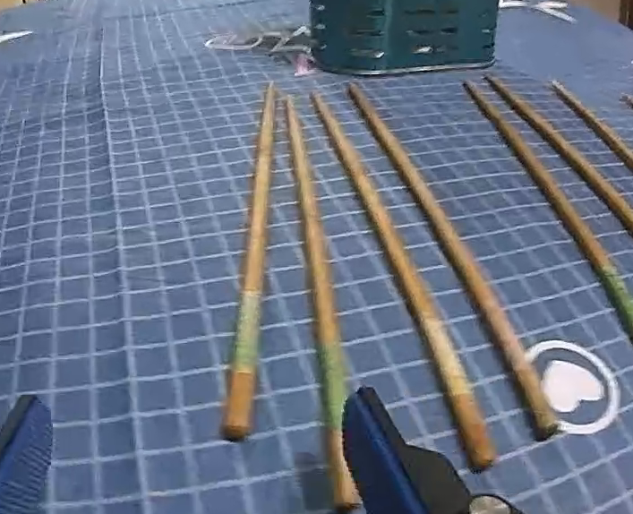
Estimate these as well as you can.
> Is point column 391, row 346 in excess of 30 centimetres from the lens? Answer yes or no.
no
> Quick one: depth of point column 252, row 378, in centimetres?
around 15.3 centimetres
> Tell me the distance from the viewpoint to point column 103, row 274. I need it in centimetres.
around 18.9 centimetres
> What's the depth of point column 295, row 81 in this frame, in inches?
around 12.9 inches
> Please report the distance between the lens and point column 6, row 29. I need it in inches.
around 18.5 inches
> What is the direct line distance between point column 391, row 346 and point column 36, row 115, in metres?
around 0.255 metres
